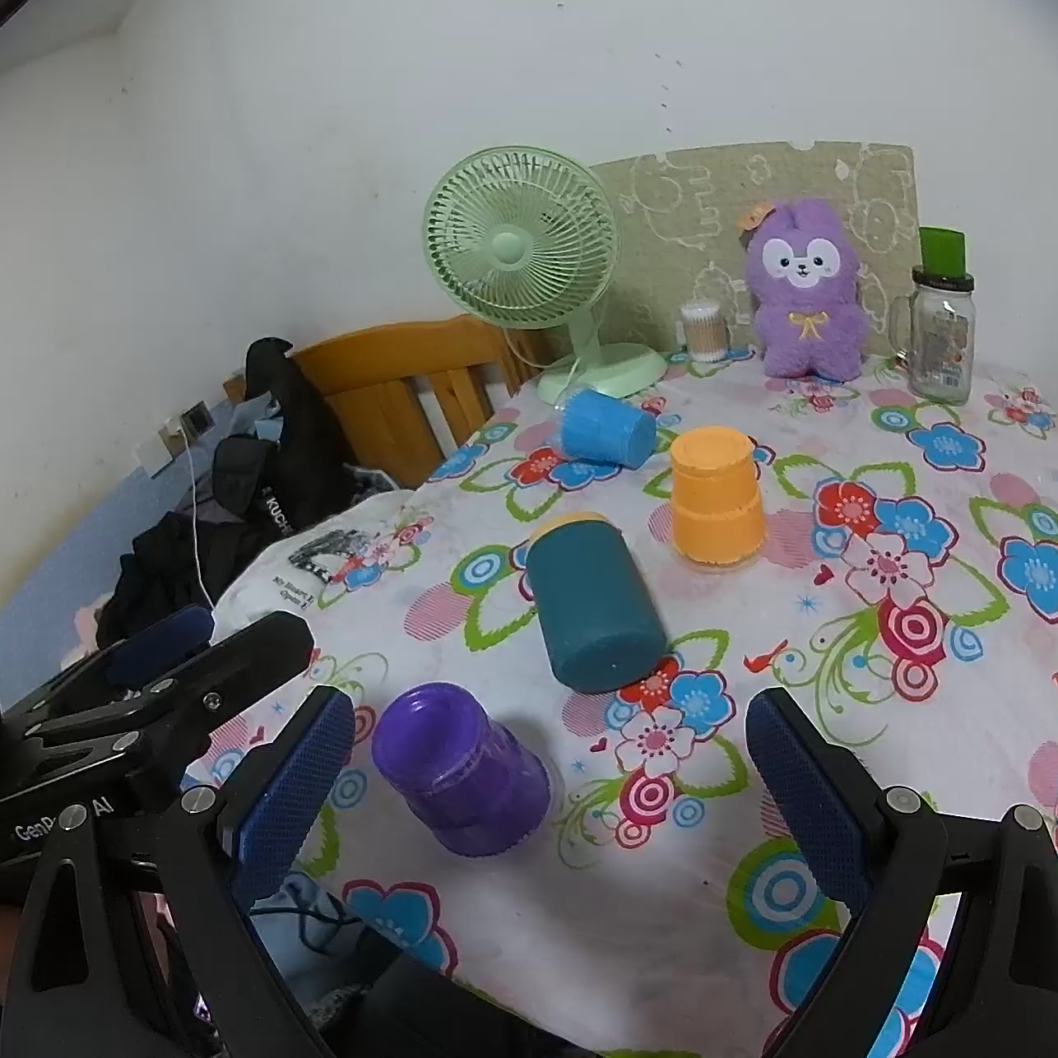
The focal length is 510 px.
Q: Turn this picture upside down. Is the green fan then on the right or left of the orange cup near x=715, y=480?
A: right
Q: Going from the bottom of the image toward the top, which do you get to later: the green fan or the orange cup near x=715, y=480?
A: the green fan
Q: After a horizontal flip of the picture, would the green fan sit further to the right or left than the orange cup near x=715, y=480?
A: right
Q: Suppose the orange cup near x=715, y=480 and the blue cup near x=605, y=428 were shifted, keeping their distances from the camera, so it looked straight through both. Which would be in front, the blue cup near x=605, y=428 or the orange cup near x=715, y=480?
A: the orange cup
